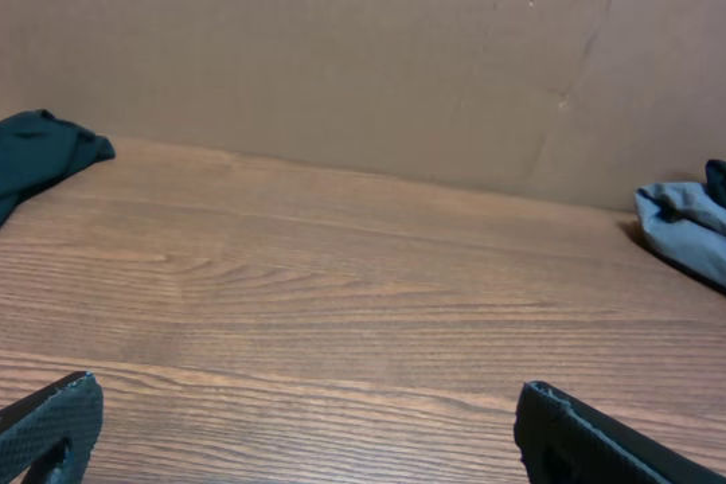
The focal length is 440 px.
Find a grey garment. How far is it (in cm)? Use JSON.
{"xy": [691, 227], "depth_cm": 53.8}
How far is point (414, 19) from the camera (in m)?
0.522
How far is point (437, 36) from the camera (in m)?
0.535
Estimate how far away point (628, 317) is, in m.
0.433
